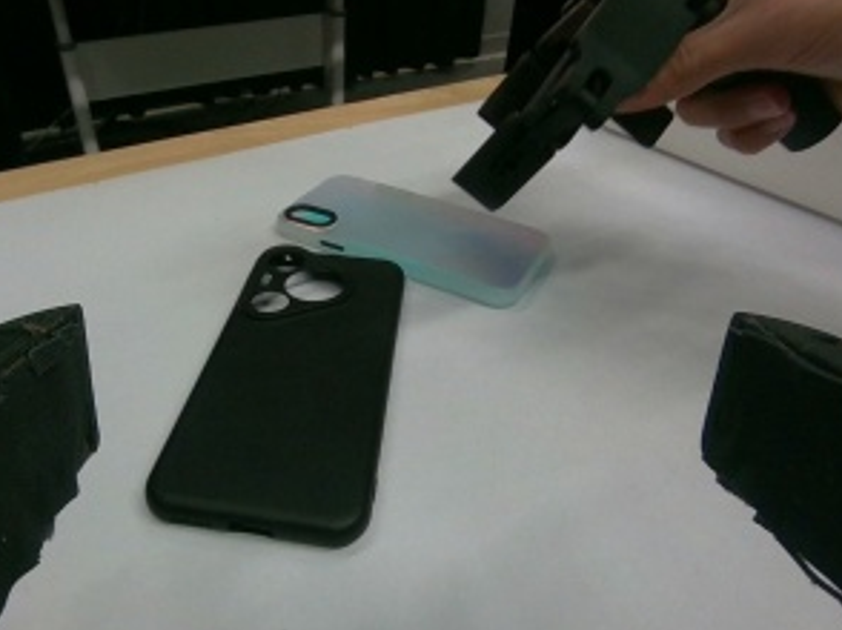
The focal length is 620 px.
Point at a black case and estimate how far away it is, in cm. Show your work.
Pixel: (287, 396)
Edges: (198, 379), (385, 408)
Span in the image = sqrt((385 - 198)^2 + (408 - 379)^2) = 189 px
Physical span ≈ 7.5 cm
Distance = focal length * physical span / span in the image = 620 * 7.5 / 189 = 24.6 cm
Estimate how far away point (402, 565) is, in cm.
19.8
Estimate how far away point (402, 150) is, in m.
0.463
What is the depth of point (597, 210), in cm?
39.3
